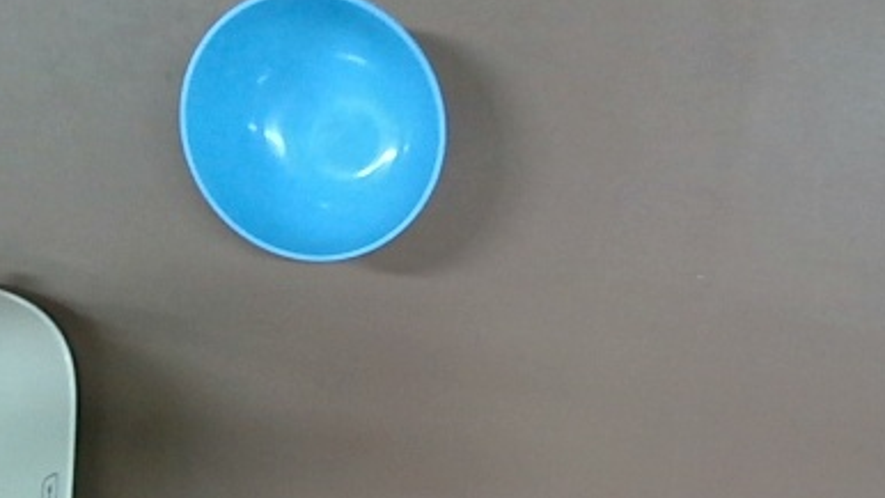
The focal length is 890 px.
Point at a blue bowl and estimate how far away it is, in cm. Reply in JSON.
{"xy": [310, 97], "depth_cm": 48.7}
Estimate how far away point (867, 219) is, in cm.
51.2
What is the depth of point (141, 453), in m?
0.55
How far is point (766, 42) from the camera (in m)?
0.49
